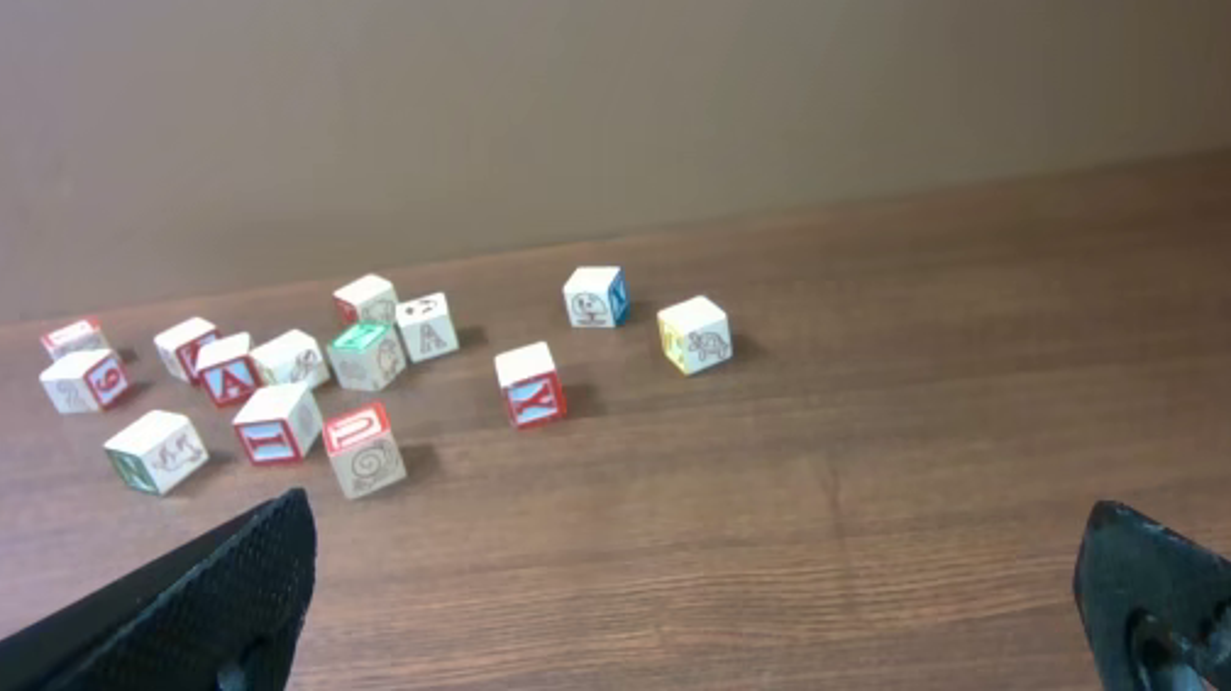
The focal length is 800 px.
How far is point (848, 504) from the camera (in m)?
0.35
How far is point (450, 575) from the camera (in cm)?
34.1
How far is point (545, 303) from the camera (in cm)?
55.5
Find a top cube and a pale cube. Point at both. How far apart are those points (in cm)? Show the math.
Top cube: at (597, 284), depth: about 50.7 cm
Pale cube: at (694, 328), depth: about 44.9 cm
Difference in the image plane: about 6.6 cm
Depth difference = 50.7 - 44.9 = 5.8 cm
Distance = sqrt(difference in the image plane^2 + depth difference^2) = sqrt(6.6^2 + 5.8^2) = 8.8 cm
